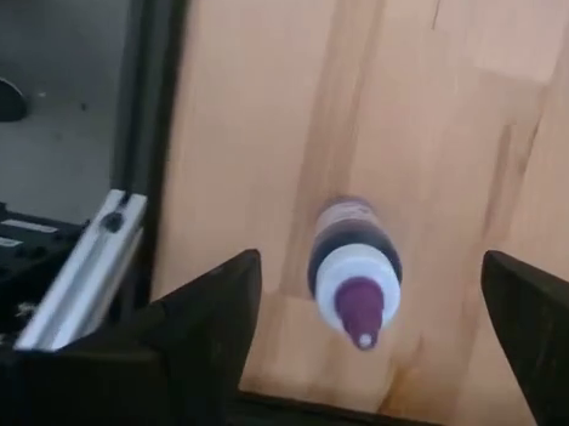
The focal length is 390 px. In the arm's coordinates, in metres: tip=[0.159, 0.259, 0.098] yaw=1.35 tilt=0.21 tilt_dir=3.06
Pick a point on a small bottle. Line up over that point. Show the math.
Small bottle: pixel (354, 272)
Where the gripper would land: (376, 259)
Gap right in the image ≈ -0.006 m
Gap up in the image ≈ -0.003 m
Image right, in the arm's axes = (cos(yaw), sin(yaw)) = (cos(1.35), sin(1.35)) = (0.219, 0.976)
Image up, in the arm's axes = (-sin(yaw), cos(yaw)) = (-0.976, 0.219)
Move = gap right × image right + gap up × image up = -0.006 × (0.219, 0.976) + (-0.003) × (-0.976, 0.219) = (0.002, -0.007) m
Target = tip + move = (0.159, 0.259) + (0.002, -0.007) = (0.161, 0.252) m
Length of the move = √(0.002² + (-0.007)²) = 0.007 m
Lined up to begin with (within 0.02 m)? 0.007 < 0.02, so yes
